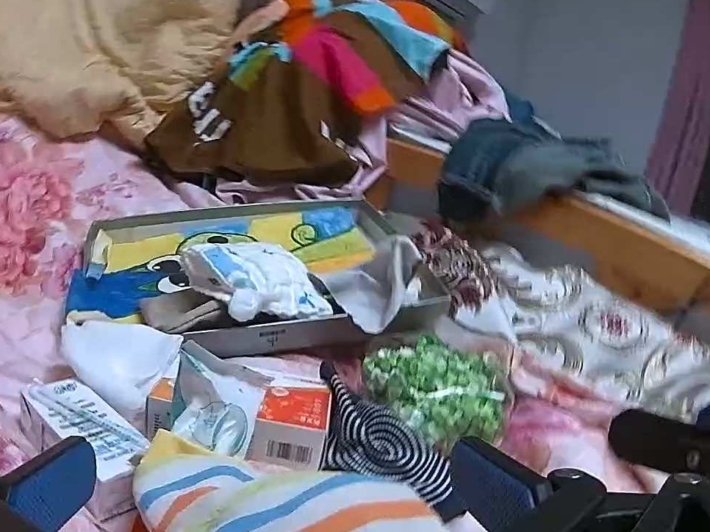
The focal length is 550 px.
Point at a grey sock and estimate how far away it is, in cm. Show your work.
Location: (378, 292)
Endpoints: (342, 307), (422, 264)
Size in the image = √((422 − 342)² + (307 − 264)²) = 91 px
Actual size ≈ 8.5 cm
Distance from the camera = focal length × actual size / size in the image = 550 × 8.5 / 91 = 51.4 cm
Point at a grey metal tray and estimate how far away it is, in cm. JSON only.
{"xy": [275, 339], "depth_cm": 49.5}
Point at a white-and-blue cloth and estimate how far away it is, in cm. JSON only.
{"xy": [260, 281], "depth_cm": 48.3}
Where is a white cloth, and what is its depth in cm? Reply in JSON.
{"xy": [120, 354], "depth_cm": 42.5}
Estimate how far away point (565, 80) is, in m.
2.586
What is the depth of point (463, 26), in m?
2.237
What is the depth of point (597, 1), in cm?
232.5
